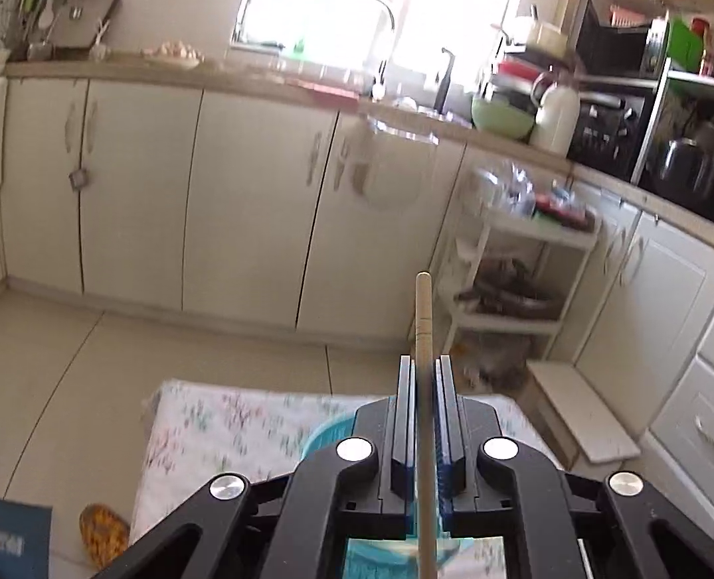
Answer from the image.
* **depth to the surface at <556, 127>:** 112 cm
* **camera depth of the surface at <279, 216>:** 111 cm
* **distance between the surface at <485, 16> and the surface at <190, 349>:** 171 cm
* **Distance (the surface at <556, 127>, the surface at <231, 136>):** 98 cm
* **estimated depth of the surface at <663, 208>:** 77 cm
